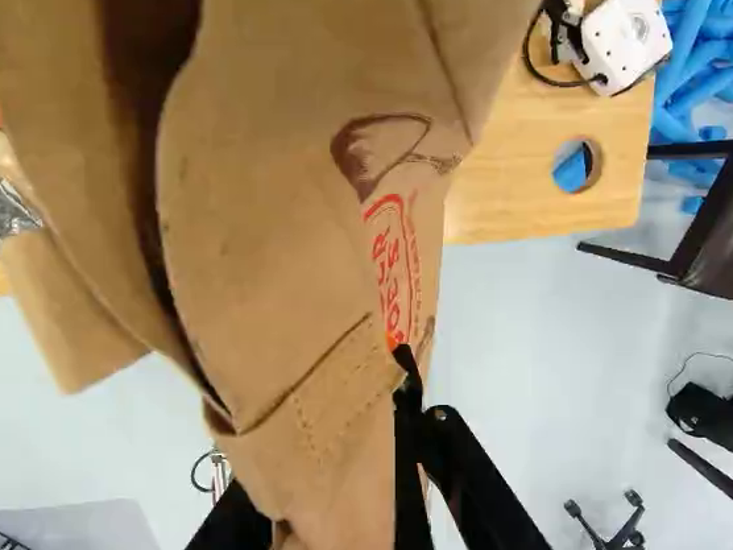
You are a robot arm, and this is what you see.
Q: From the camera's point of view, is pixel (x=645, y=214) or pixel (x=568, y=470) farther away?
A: Pixel (x=568, y=470).
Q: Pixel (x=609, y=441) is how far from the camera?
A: 1.54 metres.
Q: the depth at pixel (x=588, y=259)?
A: 1.27 metres.
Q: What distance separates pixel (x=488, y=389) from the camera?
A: 1.40 metres.
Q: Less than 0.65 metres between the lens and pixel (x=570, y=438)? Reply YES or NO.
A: NO.
